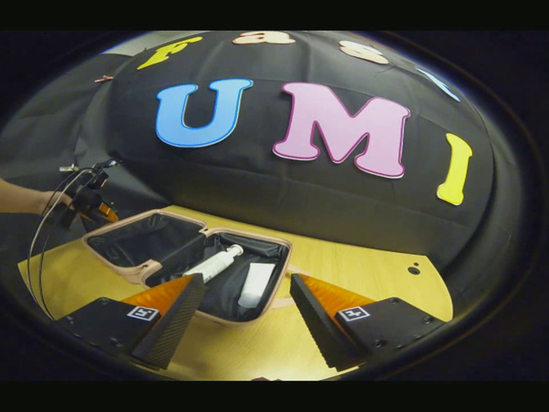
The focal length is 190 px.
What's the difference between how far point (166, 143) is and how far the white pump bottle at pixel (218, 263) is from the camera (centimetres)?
10.7 centimeters
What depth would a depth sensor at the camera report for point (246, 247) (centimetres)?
47.6 centimeters
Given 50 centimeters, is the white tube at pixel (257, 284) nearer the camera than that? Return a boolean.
true
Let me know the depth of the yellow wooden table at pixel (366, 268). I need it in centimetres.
49.3 centimeters
